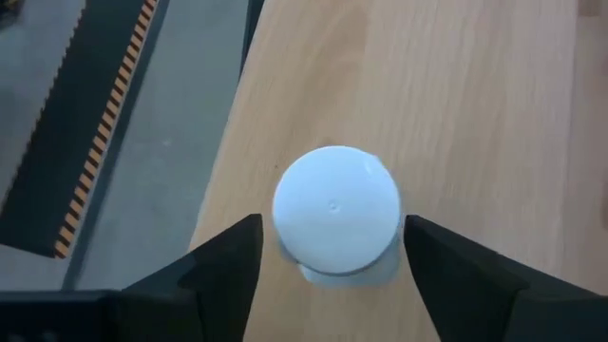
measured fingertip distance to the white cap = 2.2 centimeters.
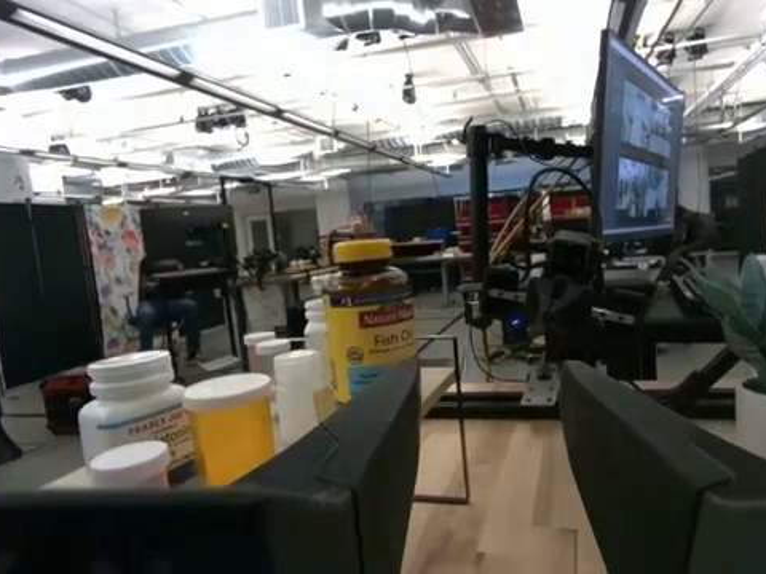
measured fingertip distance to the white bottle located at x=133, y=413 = 23.4 centimeters.
